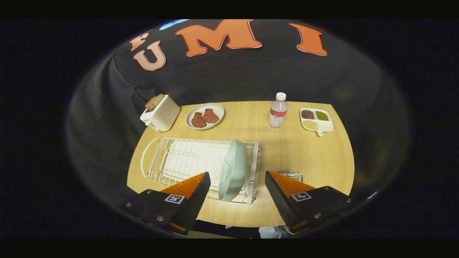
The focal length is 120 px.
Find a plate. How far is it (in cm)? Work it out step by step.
Position in the image: (219, 110)
Edges: (188, 125), (223, 107)
Size in pixels = √((223 − 188)² + (125 − 107)²) = 39 px
True size ≈ 20.3 cm
Depth = focal length × true size / size in pixels = 120 × 20.3 / 39 = 62.5 cm
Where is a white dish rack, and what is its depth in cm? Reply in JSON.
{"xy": [187, 157], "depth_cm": 47.0}
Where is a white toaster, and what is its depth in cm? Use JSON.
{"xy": [158, 118], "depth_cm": 50.5}
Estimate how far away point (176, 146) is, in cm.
51.5
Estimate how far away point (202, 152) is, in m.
0.468
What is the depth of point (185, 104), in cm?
73.2
